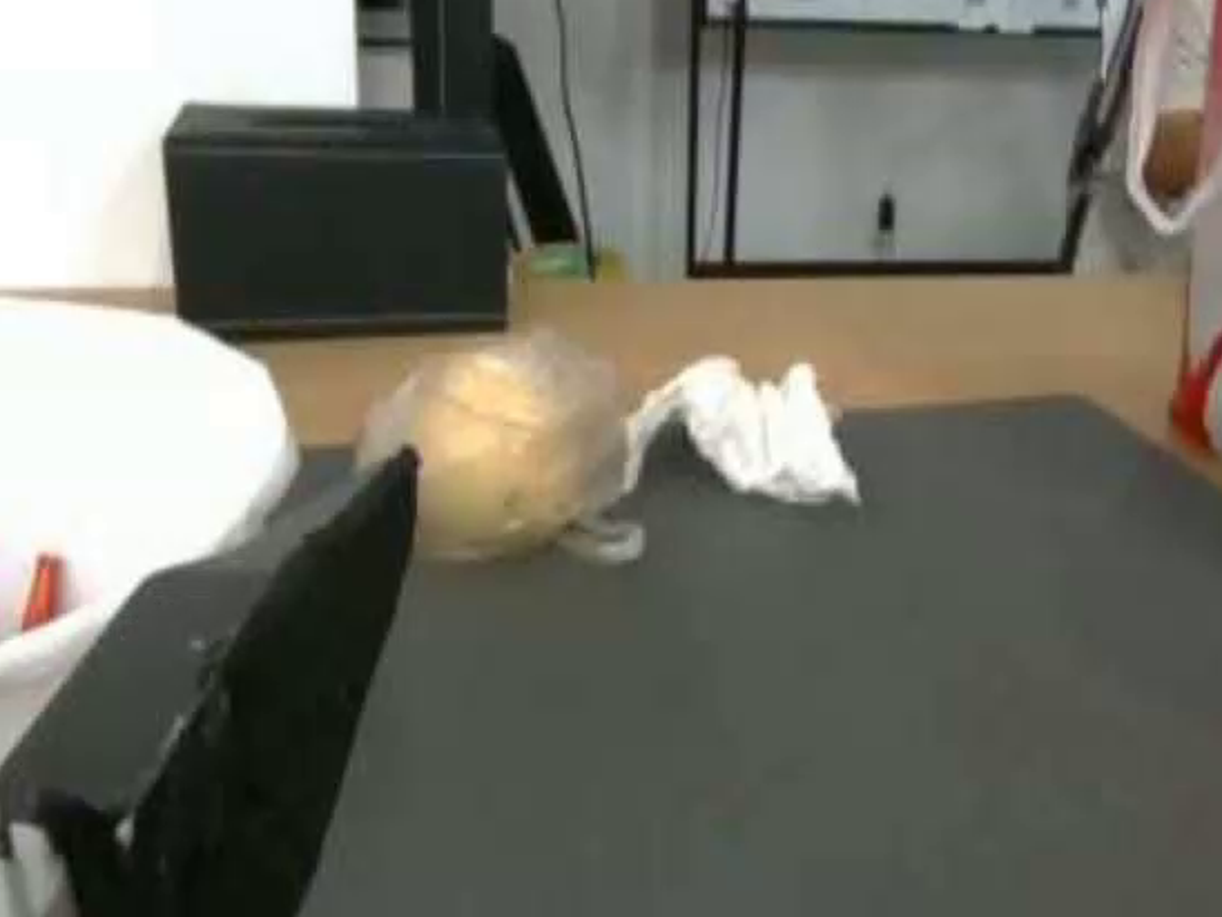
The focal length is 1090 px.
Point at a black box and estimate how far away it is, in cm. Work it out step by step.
Pixel: (324, 221)
Endpoints: (170, 220), (509, 220)
Span in pixels = 509 - 170 = 339 px
Actual span ≈ 19.9 cm
Depth = focal length · actual span / span in pixels = 1090 · 19.9 / 339 = 64.0 cm
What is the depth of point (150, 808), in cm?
7.9
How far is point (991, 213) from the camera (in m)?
3.622
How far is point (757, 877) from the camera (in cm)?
32.6
